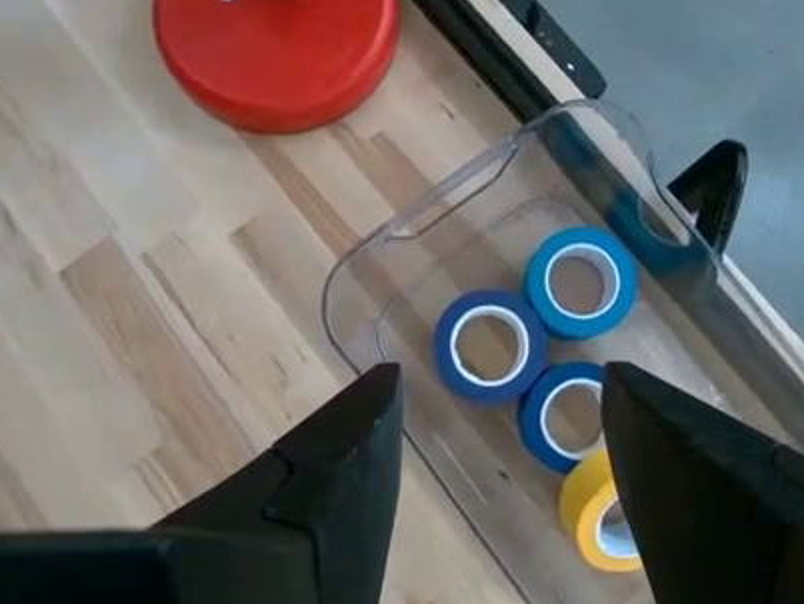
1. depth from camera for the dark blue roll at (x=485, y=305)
Roughly 35.3 cm from the viewpoint.
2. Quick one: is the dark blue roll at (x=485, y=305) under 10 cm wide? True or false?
true
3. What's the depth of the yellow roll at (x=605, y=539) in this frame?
Its depth is about 32.2 cm.
